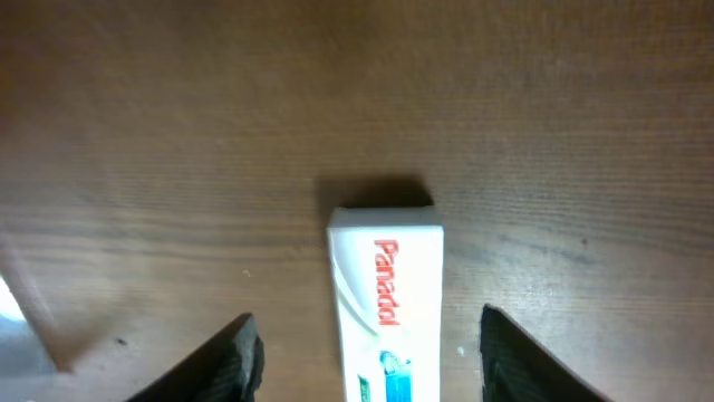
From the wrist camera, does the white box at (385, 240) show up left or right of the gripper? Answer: right
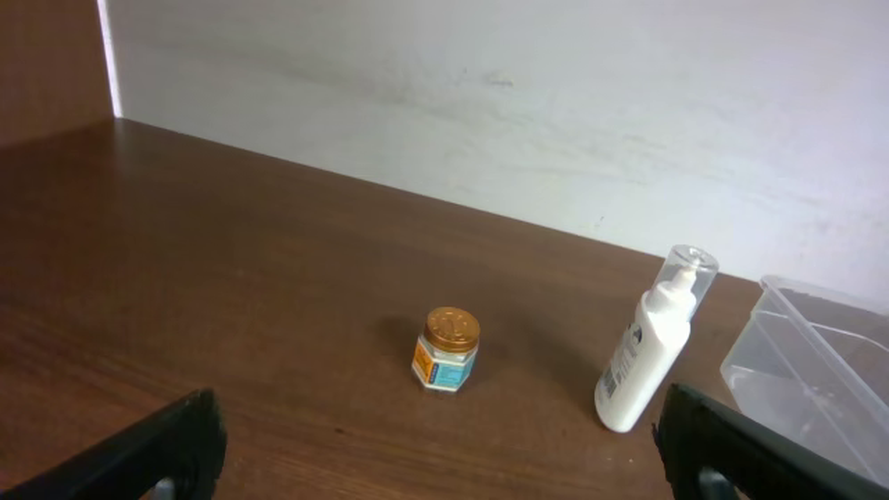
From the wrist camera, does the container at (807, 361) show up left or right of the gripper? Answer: right
